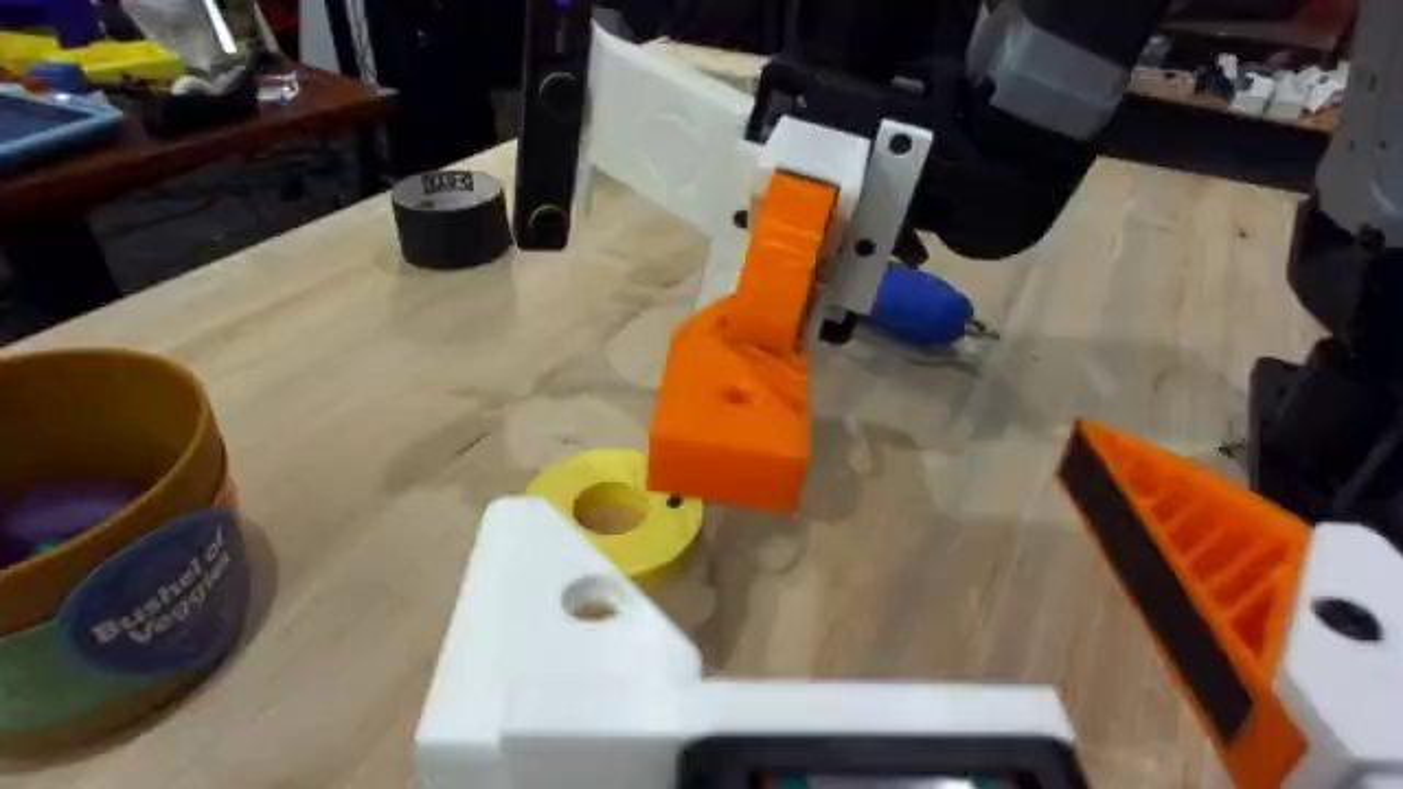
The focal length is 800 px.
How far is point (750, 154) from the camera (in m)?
0.298
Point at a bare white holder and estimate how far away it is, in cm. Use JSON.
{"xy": [575, 636], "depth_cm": 12.8}
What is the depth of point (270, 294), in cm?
57.3
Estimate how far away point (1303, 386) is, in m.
0.426
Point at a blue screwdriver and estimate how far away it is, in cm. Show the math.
Position in the image: (921, 307)
Opposite edges: (926, 345), (947, 282)
Span in pixels = sqrt((947 - 926)^2 + (345 - 282)^2) = 66 px
Physical span: about 4.2 cm
Depth = focal length * physical span / span in pixels = 800 * 4.2 / 66 = 50.9 cm
